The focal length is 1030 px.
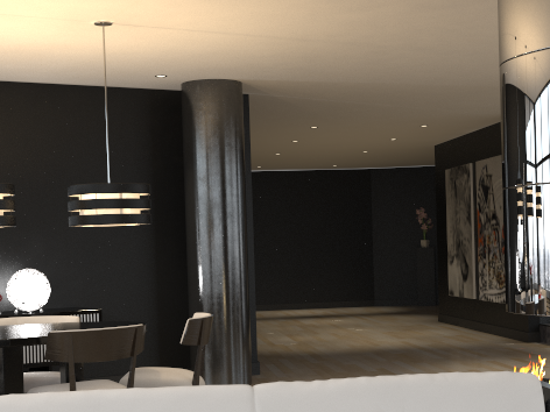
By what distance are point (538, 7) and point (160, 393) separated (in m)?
2.54

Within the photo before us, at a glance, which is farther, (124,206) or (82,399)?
(124,206)

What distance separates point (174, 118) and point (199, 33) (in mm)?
2515

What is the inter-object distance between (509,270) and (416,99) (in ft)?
20.2

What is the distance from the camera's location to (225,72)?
883 centimetres

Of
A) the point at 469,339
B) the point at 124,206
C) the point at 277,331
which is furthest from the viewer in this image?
the point at 277,331

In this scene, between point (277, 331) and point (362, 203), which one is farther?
point (362, 203)

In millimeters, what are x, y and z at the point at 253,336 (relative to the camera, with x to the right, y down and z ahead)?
(-209, 1277, 9947)

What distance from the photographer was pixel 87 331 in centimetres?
583

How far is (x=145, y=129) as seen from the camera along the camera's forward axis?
9.50 meters

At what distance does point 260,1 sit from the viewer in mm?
6349

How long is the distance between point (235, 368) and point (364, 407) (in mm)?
5890

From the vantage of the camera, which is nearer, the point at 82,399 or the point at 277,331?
the point at 82,399

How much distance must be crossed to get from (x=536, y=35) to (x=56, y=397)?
2.71 metres

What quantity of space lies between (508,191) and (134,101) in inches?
207

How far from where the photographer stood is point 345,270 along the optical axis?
20.3 meters

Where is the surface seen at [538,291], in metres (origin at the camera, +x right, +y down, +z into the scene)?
(1.19, 0.39, 4.61)

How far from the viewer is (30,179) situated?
8.95 meters

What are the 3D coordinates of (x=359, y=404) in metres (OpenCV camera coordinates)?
(0.27, 0.64, 3.27)

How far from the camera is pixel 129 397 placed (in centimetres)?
321

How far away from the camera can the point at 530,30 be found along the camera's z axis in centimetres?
466

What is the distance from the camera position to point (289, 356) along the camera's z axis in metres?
11.5

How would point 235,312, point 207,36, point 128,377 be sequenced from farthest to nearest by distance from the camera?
point 235,312 → point 207,36 → point 128,377
